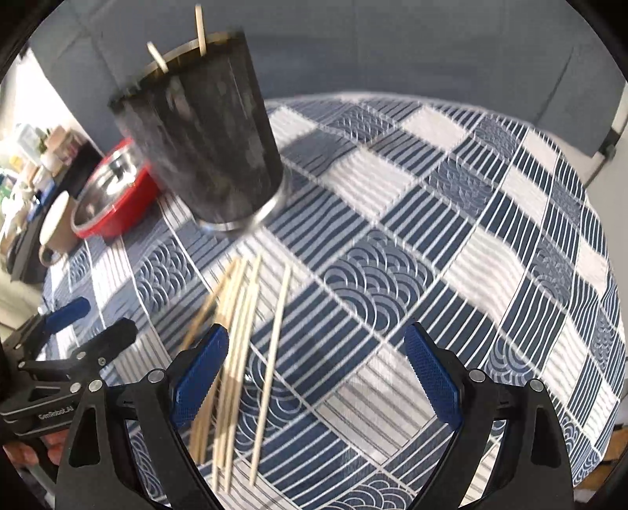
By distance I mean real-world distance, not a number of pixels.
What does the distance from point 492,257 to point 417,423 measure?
16.2 centimetres

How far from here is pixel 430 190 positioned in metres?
0.219

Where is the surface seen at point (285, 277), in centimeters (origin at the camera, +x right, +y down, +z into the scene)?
(-2.3, 1.3, 20.0)

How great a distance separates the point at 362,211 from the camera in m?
0.217

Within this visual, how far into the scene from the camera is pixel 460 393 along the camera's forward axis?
6.0 centimetres

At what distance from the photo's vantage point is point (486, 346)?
0.152 metres

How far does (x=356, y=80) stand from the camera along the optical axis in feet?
0.905

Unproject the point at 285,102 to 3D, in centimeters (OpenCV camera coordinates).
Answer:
(-4.3, -24.5, 31.2)

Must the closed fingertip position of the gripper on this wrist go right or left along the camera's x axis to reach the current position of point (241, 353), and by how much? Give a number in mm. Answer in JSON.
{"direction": "left", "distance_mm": 57}

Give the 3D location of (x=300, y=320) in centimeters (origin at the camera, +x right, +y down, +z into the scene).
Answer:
(-1.0, 4.6, 18.4)

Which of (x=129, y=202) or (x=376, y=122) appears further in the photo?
(x=376, y=122)

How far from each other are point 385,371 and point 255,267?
13.6cm

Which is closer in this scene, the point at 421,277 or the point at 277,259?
the point at 421,277

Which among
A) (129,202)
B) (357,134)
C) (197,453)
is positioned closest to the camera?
(197,453)

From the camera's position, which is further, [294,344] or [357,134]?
[357,134]

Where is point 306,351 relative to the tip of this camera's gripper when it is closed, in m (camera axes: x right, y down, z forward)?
(-0.006, 0.031, 0.044)

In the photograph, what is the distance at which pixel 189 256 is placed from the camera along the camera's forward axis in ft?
0.726

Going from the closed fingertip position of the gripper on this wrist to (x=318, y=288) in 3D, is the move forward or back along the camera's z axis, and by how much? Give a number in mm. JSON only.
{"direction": "forward", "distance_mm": 64}

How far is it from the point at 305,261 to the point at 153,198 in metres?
0.215

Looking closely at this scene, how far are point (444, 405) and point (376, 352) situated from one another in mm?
103

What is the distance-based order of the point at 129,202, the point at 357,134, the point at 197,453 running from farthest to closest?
the point at 357,134
the point at 129,202
the point at 197,453

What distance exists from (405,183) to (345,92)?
196mm

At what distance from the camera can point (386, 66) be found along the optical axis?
0.244m

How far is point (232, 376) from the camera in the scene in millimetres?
168

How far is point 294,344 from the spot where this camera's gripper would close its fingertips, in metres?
0.057

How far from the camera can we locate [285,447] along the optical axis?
0.469ft

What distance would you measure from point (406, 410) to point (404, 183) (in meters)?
0.208
